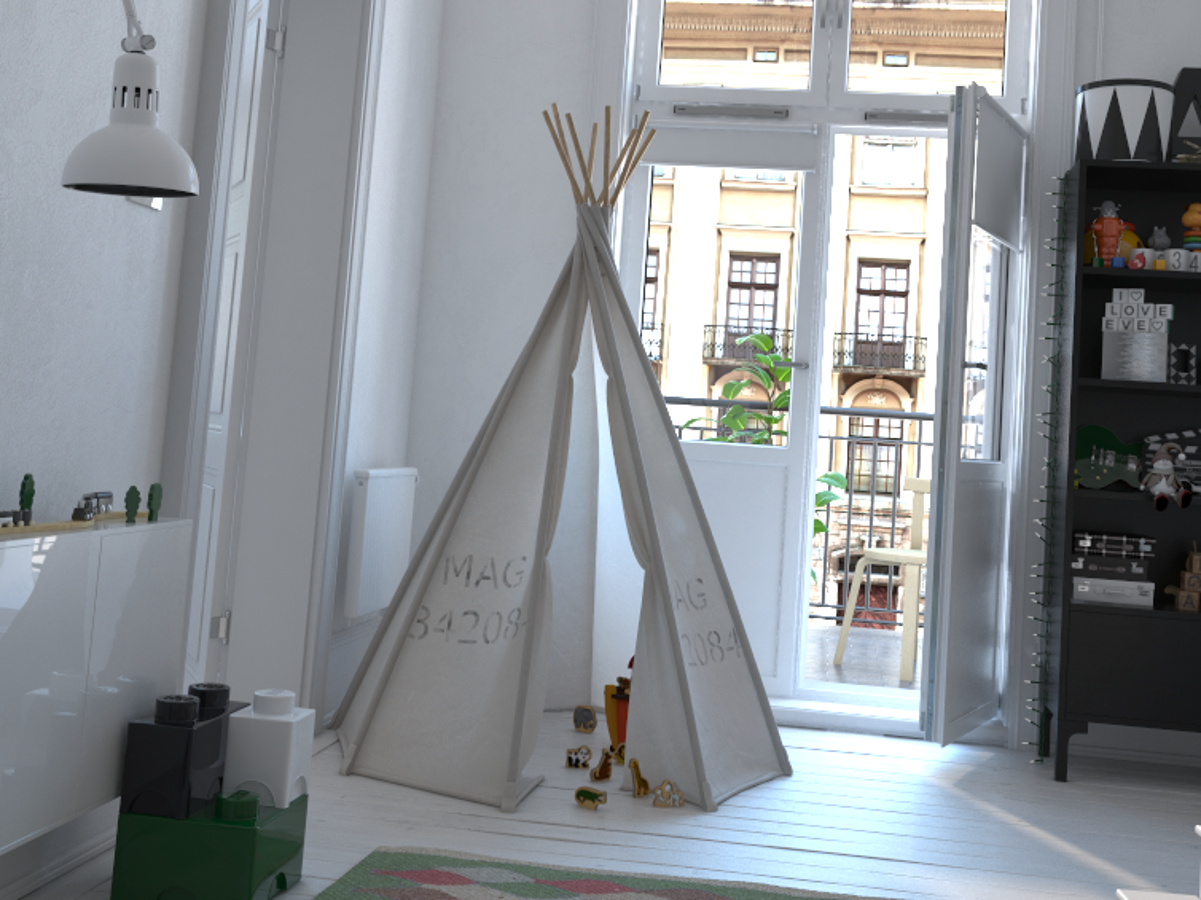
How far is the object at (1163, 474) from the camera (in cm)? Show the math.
Endpoints: (1156, 452), (1188, 506)
True size ≈ 16.9 cm
Size in pixels = √((1188 - 1156)² + (506 - 452)²) = 63 px
Focal length ≈ 1410 px
Distance = focal length × true size / size in pixels = 1410 × 16.9 / 63 = 378.2 cm
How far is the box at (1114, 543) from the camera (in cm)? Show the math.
Endpoints: (1072, 542), (1154, 547)
True size ≈ 22.8 cm
Size in pixels = √((1154 - 1072)² + (547 - 542)²) = 82 px
Distance = focal length × true size / size in pixels = 1410 × 22.8 / 82 = 392.0 cm
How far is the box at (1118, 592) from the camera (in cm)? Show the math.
Endpoints: (1072, 588), (1153, 595)
True size ≈ 22.6 cm
Size in pixels = √((1153 - 1072)² + (595 - 588)²) = 81 px
Distance = focal length × true size / size in pixels = 1410 × 22.6 / 81 = 393.4 cm
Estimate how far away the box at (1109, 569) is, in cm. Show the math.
Endpoints: (1070, 565), (1147, 570)
True size ≈ 21.6 cm
Size in pixels = √((1147 - 1070)² + (570 - 565)²) = 77 px
Distance = focal length × true size / size in pixels = 1410 × 21.6 / 77 = 395.5 cm
